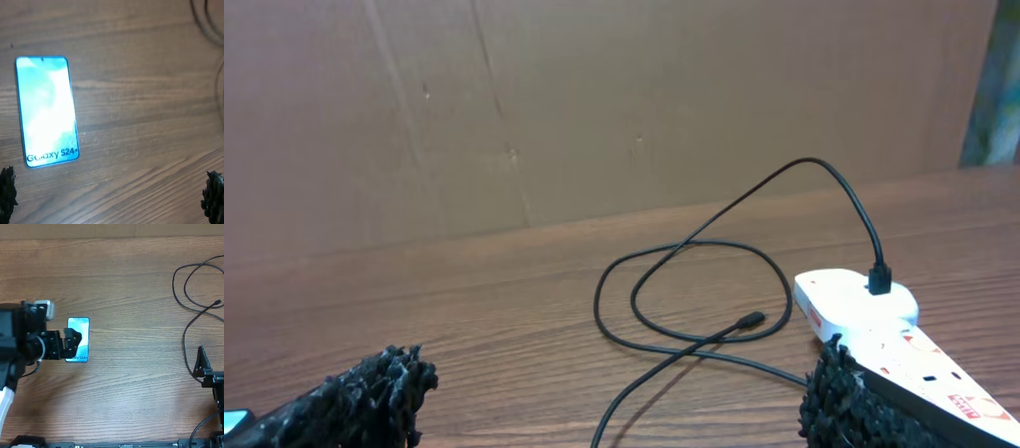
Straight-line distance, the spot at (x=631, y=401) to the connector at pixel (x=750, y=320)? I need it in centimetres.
Around 13.0 cm
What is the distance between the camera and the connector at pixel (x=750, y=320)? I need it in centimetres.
Around 36.3 cm
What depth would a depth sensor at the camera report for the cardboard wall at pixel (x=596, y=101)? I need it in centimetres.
Around 56.8 cm
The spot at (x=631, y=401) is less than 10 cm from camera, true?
No
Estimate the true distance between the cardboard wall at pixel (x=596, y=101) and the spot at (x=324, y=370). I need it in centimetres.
Around 44.7 cm
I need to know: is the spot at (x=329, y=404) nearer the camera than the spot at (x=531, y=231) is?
Yes
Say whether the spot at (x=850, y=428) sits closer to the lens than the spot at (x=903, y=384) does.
Yes
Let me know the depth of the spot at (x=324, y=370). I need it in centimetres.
Around 40.3 cm
